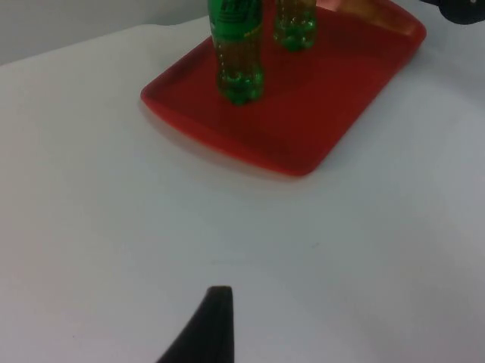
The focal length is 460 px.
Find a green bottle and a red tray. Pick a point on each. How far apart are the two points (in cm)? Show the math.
Green bottle: pixel (236, 19), depth ≈ 50.0 cm
Red tray: pixel (319, 88), depth ≈ 61.1 cm
Difference across the image ≈ 11.7 cm
Depth difference = 61.1 − 50.0 = 11.1 cm
Straight-line distance = √(difference across the image² + depth difference²) = √(11.7² + 11.1²) = 16.1 cm
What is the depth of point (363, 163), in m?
0.529
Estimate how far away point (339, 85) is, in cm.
61.4
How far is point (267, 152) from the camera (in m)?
0.531
